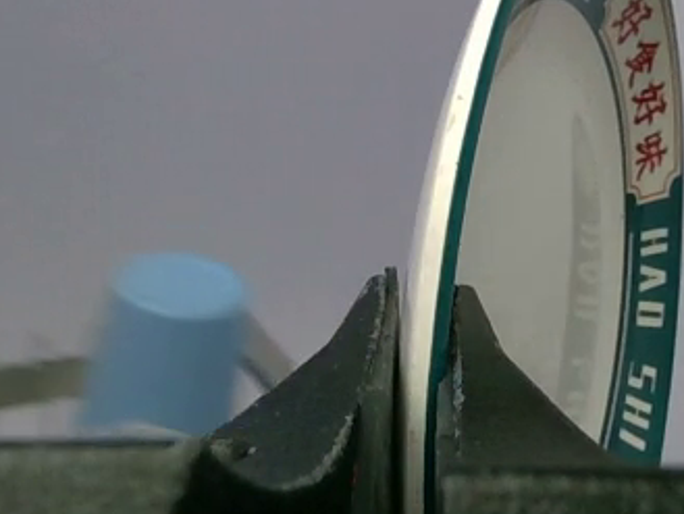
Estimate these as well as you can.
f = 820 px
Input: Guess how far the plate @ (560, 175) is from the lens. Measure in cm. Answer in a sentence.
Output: The plate @ (560, 175) sits 21.2 cm from the camera.
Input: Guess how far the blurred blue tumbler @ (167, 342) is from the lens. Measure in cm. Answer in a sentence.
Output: The blurred blue tumbler @ (167, 342) sits 37.4 cm from the camera.
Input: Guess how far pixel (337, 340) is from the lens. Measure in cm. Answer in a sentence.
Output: Pixel (337, 340) sits 11.3 cm from the camera.
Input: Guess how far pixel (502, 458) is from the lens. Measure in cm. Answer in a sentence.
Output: Pixel (502, 458) sits 7.4 cm from the camera.
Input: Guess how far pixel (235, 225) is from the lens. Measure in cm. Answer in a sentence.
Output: Pixel (235, 225) sits 86.6 cm from the camera.
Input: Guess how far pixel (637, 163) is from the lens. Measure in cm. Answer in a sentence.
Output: Pixel (637, 163) sits 24.7 cm from the camera.
